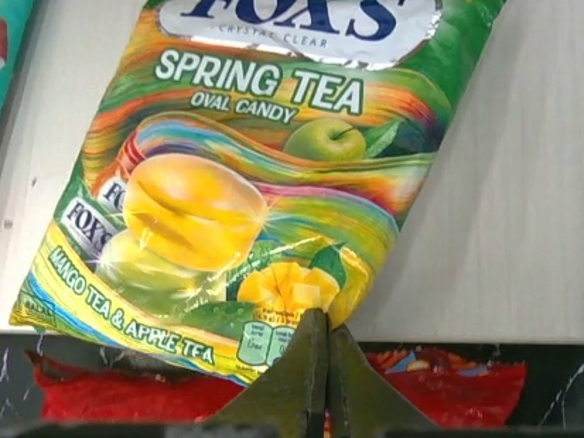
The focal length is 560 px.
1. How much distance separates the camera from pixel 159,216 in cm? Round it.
Roughly 17 centimeters.
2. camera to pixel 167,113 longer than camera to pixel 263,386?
Yes.
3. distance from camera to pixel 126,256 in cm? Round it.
It's 17 centimeters away.
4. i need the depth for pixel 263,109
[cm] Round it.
Approximately 17 centimeters.
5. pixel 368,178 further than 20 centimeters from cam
No.
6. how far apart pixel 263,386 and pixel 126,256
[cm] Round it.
About 9 centimeters apart.
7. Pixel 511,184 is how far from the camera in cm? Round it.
That's 17 centimeters.
